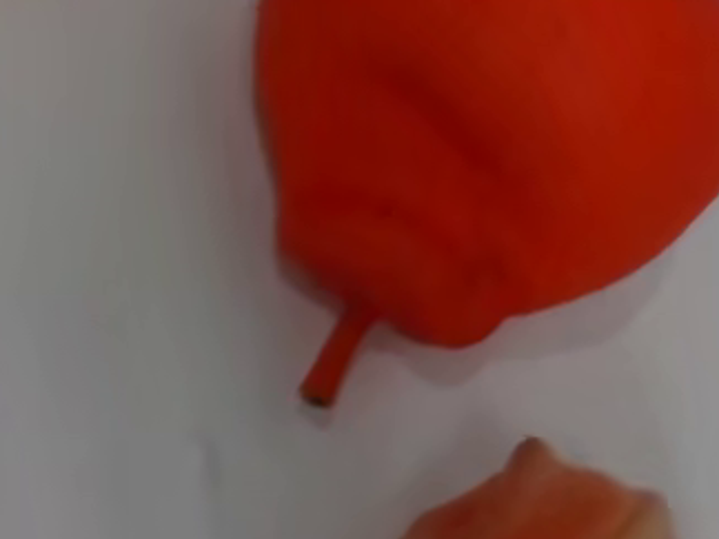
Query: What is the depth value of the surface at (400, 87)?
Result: 21.2 cm
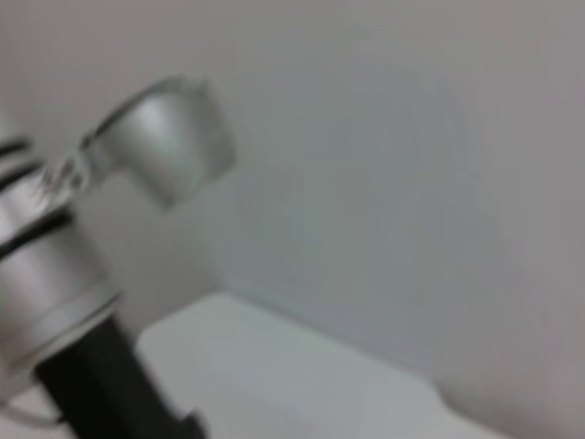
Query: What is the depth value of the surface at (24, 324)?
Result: 30.6 cm
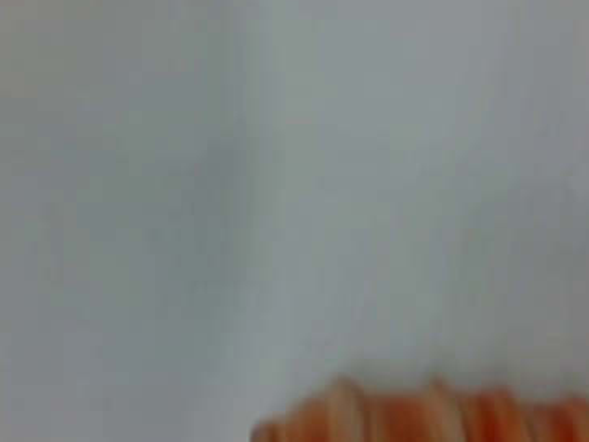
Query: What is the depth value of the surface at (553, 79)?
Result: 27.5 cm
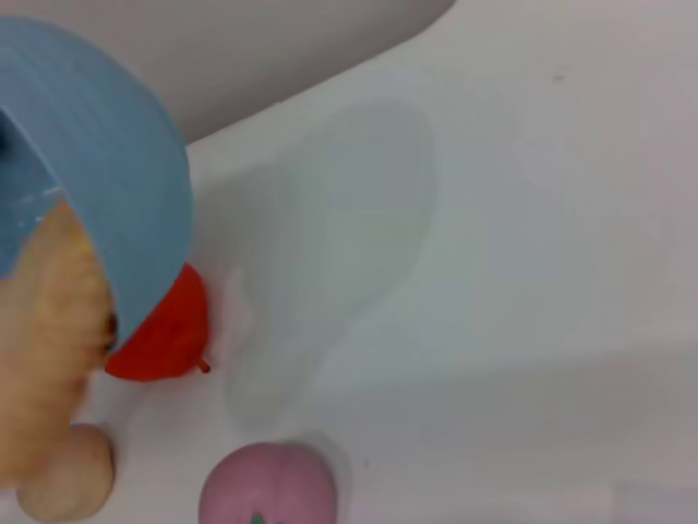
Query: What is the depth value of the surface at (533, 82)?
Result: 35.7 cm
